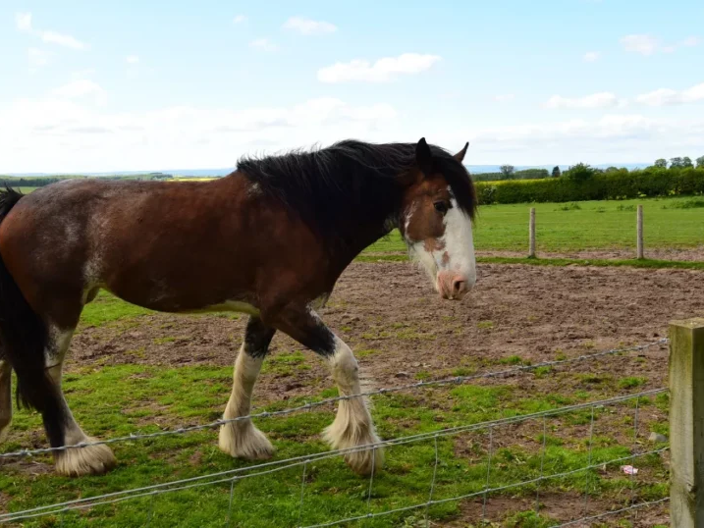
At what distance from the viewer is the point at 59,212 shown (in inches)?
177

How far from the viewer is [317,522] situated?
12.0 ft

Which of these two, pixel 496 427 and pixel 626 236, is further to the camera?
pixel 626 236

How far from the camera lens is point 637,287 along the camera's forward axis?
11.5 m

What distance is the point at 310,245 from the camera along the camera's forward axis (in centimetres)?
437

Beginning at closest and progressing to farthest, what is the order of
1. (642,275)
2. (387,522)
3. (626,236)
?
(387,522)
(642,275)
(626,236)

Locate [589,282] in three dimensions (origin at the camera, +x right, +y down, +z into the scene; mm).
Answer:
(4171, 320, 12244)

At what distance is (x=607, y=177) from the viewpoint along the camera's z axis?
40.6 metres

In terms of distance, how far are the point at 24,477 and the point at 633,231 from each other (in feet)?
68.3

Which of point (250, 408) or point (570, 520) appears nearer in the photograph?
point (570, 520)

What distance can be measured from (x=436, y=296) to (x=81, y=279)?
732 centimetres

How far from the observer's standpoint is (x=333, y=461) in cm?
459

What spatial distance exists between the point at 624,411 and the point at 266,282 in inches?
121

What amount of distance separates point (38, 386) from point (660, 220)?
81.5 ft

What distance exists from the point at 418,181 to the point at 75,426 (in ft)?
9.30

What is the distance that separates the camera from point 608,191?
4063 cm

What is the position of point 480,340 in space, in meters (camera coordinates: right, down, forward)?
(1.50, 0.89, 8.08)

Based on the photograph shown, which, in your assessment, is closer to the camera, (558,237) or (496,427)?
(496,427)

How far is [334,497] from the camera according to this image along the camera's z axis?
13.1ft

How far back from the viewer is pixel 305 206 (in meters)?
4.45

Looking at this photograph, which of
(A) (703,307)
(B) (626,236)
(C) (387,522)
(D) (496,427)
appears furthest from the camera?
(B) (626,236)

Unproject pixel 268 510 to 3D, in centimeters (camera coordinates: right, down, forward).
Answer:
(-47, 139, 381)

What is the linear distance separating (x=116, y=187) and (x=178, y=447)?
1933mm
